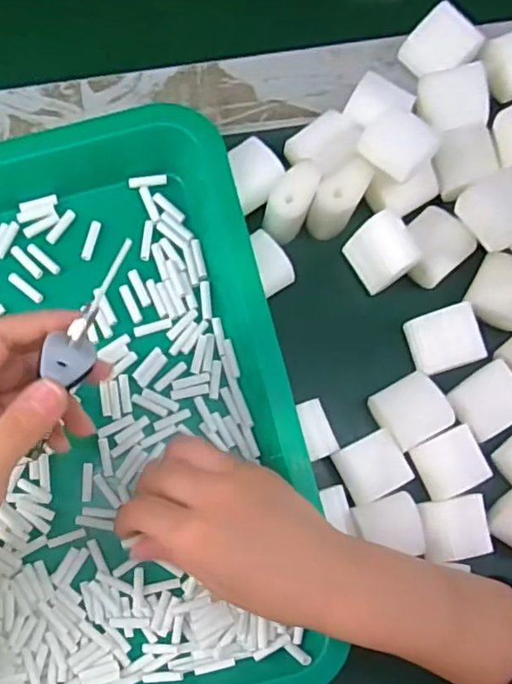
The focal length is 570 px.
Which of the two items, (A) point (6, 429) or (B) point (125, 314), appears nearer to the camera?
(A) point (6, 429)

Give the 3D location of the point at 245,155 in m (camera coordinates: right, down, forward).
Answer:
(-0.010, -0.103, 0.365)

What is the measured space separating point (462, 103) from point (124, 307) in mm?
223

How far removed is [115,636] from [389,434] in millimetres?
192

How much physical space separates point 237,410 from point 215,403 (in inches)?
0.52

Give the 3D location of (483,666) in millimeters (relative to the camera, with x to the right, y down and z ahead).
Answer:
(104, 148, 253)

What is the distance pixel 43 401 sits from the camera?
0.215 meters

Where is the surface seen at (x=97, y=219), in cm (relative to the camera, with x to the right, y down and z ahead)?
(-9.7, -7.0, 35.4)

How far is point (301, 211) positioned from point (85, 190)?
0.129 meters

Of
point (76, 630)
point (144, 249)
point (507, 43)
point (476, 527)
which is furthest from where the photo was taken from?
point (507, 43)

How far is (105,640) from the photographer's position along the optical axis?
0.930ft

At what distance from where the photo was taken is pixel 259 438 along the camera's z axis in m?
0.324

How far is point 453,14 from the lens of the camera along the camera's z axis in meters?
0.394

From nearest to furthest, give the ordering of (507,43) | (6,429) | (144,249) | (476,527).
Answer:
1. (6,429)
2. (476,527)
3. (144,249)
4. (507,43)

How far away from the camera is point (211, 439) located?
0.325 meters

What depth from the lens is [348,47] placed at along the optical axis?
408mm

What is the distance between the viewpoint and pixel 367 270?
356mm

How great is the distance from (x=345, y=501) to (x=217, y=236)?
0.551ft

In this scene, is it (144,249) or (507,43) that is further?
(507,43)

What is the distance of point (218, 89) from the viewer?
0.390 metres

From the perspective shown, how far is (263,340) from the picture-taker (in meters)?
0.328

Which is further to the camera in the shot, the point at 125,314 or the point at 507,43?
the point at 507,43

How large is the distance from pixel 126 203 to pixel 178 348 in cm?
9.3
